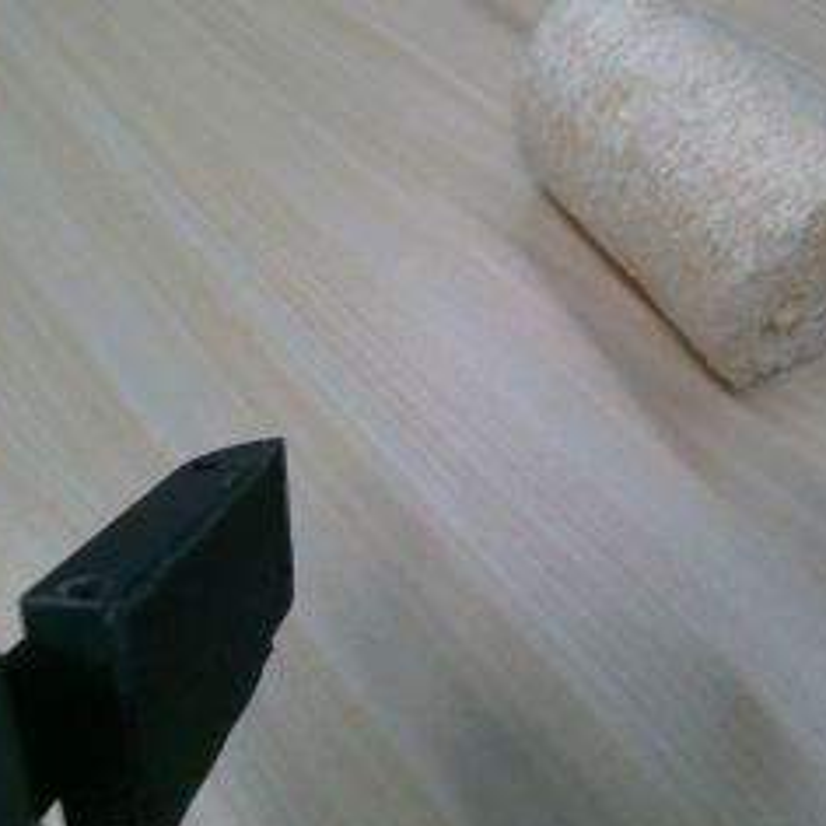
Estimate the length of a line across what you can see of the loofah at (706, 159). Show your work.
Actual span ≈ 4.9 cm
Endpoints: (606, 253), (798, 75)
Apparent span = √((798 - 606)² + (253 - 75)²) = 262 px
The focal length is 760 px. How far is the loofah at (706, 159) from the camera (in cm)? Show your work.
Depth = focal length × actual span / apparent span = 760 × 4.9 / 262 = 14.2 cm
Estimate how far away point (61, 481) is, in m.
0.148
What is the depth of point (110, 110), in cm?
20.8
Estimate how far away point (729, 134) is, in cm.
13.3
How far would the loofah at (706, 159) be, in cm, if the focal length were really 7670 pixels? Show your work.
Depth = focal length × actual span / apparent span = 7670 × 4.9 / 262 = 143.4 cm
